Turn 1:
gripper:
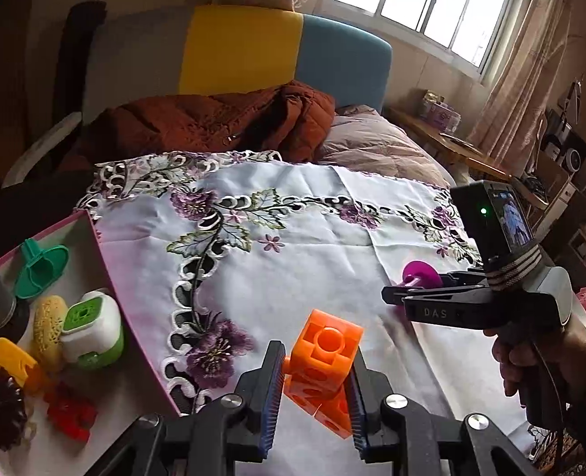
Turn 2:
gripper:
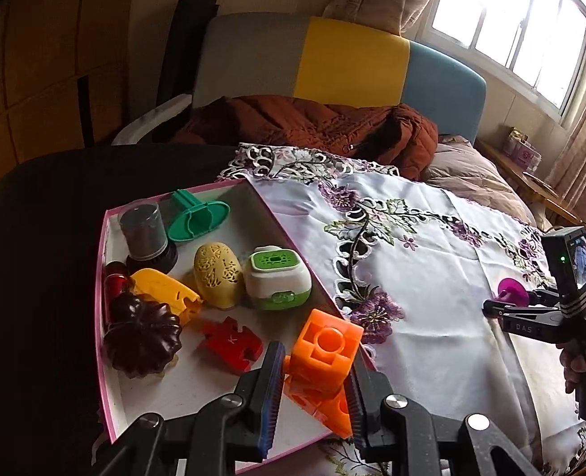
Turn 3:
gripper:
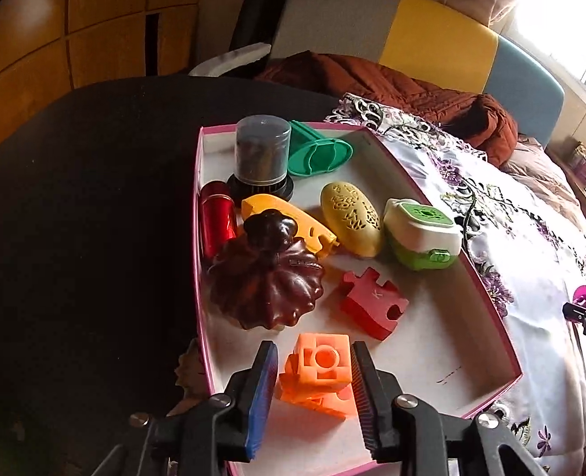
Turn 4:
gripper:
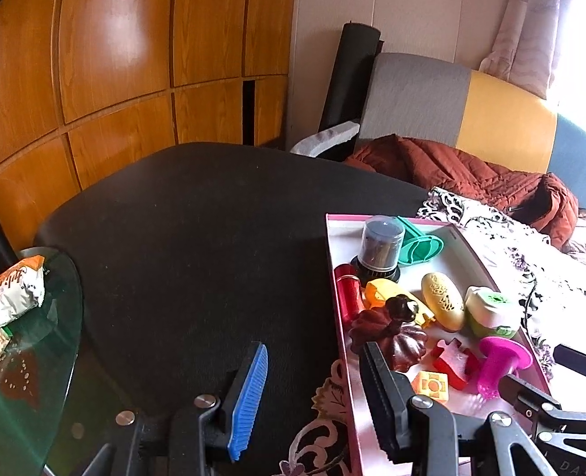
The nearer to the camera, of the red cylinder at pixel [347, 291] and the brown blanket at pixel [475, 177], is the red cylinder.
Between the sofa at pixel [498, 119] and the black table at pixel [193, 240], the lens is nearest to the black table.
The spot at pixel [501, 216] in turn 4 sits 41.4 cm from the camera.
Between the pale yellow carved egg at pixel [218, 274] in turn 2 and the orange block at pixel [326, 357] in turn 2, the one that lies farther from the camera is the pale yellow carved egg.
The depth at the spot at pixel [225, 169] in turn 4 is 55.2 cm.
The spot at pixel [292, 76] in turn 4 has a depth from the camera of 132.2 cm.
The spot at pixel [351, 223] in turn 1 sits 37.8 cm from the camera.
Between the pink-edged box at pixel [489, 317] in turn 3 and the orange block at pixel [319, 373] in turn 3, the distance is 14.5 cm.
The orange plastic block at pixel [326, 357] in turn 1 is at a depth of 9.1 cm.
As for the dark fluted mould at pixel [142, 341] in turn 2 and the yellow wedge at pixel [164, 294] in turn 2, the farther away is the yellow wedge.
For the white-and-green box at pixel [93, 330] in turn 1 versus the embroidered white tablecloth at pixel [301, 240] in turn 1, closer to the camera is the white-and-green box.
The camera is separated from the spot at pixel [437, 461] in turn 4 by 4.2 cm.
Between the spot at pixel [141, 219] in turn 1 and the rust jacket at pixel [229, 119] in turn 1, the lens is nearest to the spot at pixel [141, 219] in turn 1.
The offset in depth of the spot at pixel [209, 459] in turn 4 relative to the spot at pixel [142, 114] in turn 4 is -64.7 cm.
